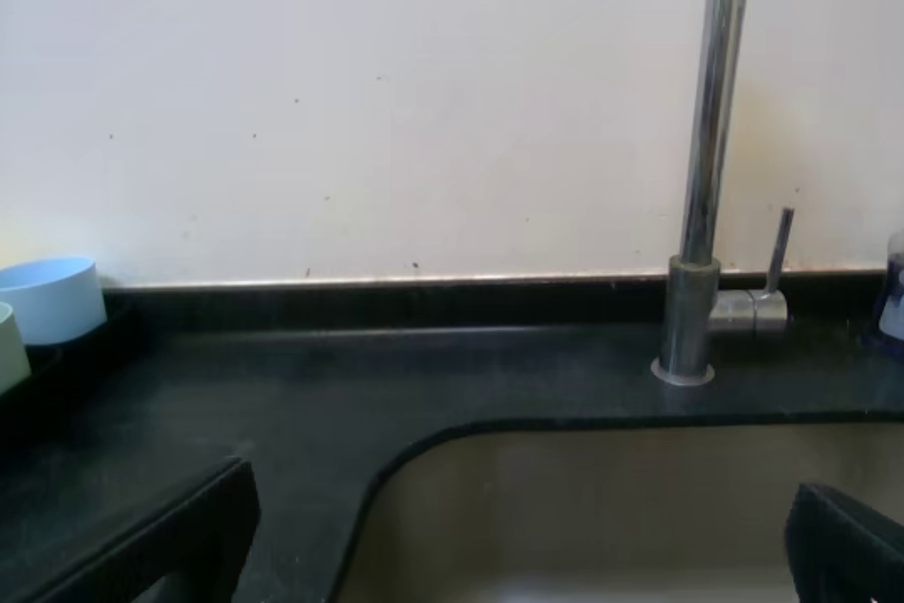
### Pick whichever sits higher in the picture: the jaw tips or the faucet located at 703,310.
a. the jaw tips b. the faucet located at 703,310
b

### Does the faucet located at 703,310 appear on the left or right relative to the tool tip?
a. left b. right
b

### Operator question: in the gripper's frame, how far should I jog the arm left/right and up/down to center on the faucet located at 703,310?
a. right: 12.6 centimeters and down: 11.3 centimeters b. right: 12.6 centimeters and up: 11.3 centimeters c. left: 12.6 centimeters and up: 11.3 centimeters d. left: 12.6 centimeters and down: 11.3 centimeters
a

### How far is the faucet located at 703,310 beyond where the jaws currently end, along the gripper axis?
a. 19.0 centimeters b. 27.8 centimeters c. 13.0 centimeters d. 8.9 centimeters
b

